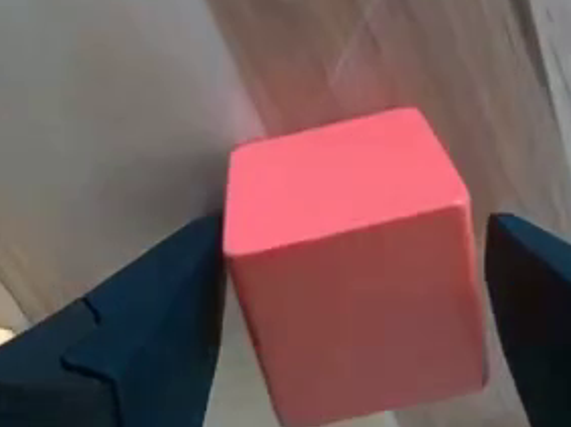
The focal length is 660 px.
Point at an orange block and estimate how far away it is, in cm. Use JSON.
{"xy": [349, 211], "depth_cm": 8.0}
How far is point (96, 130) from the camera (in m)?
0.096
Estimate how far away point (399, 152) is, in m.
0.089
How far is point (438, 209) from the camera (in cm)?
7.7
